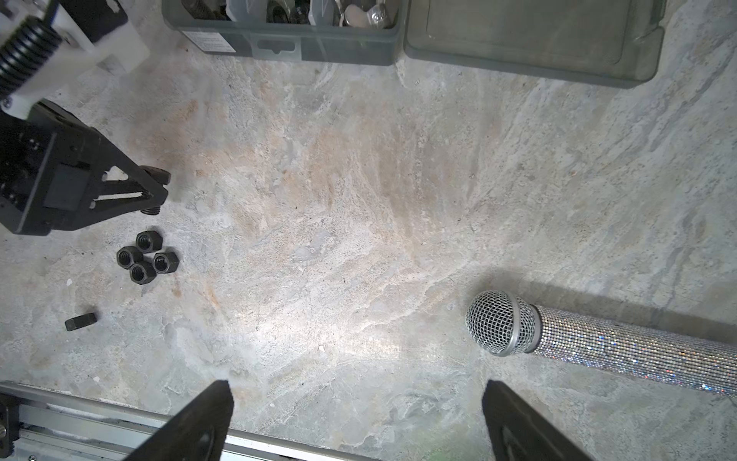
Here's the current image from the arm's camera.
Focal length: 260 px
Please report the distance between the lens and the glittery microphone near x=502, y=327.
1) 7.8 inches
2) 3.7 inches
1
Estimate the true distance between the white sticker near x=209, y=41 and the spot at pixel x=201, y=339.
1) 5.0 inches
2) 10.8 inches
2
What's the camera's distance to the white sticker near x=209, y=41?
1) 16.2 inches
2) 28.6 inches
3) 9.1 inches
3
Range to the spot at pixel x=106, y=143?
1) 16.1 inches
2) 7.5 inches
2
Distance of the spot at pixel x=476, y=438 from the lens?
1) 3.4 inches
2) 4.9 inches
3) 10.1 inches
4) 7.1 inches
3
